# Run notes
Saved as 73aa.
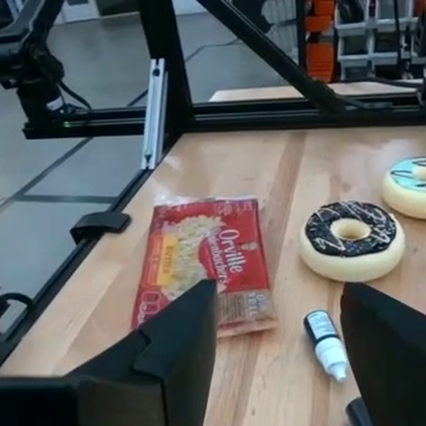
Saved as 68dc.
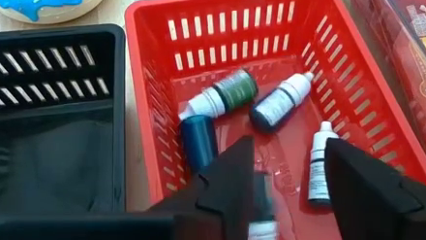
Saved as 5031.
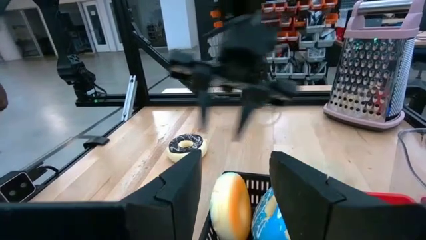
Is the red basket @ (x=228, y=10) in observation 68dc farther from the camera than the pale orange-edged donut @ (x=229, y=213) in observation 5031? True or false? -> False.
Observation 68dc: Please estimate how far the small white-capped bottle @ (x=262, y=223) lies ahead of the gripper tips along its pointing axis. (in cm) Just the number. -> 2.6
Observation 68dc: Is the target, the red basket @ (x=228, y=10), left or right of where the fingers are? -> left
